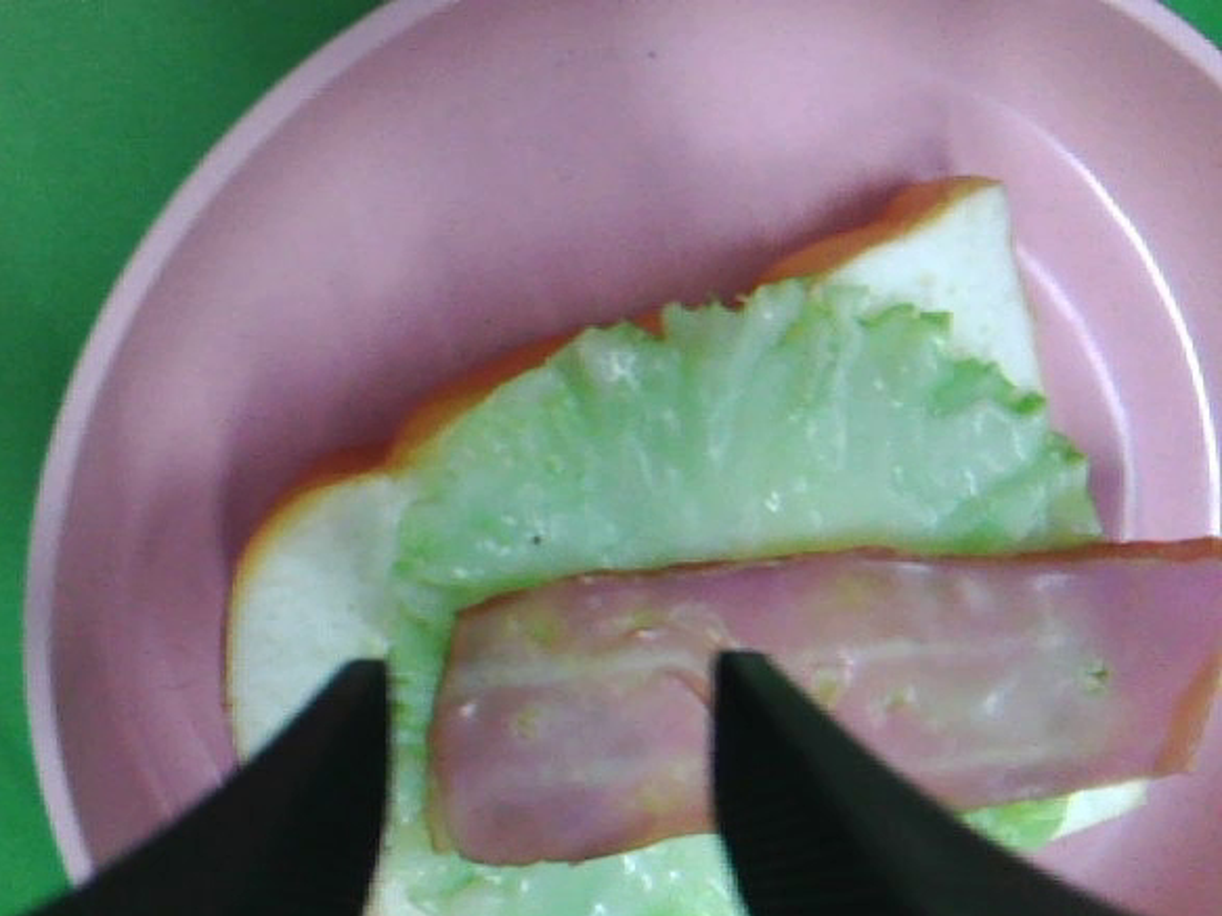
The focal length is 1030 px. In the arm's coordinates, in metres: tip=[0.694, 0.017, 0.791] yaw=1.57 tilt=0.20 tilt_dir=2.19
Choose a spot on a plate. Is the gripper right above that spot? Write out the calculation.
Plate: at (478, 177)
Spot straight below the gripper: (517, 649)
Error right in the image: about -0.002 m
Error up in the image: about 0.063 m
Image right, in the arm's axes = (cos(yaw), sin(yaw)) = (cos(1.57), sin(1.57)) = (0.001, 1.000)
Image up, in the arm's axes = (-sin(yaw), cos(yaw)) = (-1.000, 0.001)
Move = error right * image right + error up * image up = -0.002 * (0.001, 1.000) + 0.063 * (-1.000, 0.001) = (-0.063, -0.002) m
Goal = tip + move = (0.694, 0.017) + (-0.063, -0.002) = (0.631, 0.015) m
Length of the move = sqrt((-0.063)^2 + (-0.002)^2) = 0.063 m
Lined up (within 0.02 m)? 0.063 >= 0.02, so no
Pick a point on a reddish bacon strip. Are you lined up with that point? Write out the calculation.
Reddish bacon strip: at (1057, 671)
Spot straight below the gripper: (517, 649)
Error right in the image: about 0.083 m
Error up in the image: about -0.008 m
Image right, in the arm's axes = (cos(yaw), sin(yaw)) = (cos(1.57), sin(1.57)) = (0.001, 1.000)
Image up, in the arm's axes = (-sin(yaw), cos(yaw)) = (-1.000, 0.001)
Move = error right * image right + error up * image up = 0.083 * (0.001, 1.000) + (-0.008) * (-1.000, 0.001) = (0.008, 0.083) m
Goal = tip + move = (0.694, 0.017) + (0.008, 0.083) = (0.702, 0.100) m
Length of the move = sqrt(0.008^2 + 0.083^2) = 0.083 m
Lined up (within 0.02 m)? 0.083 >= 0.02, so no
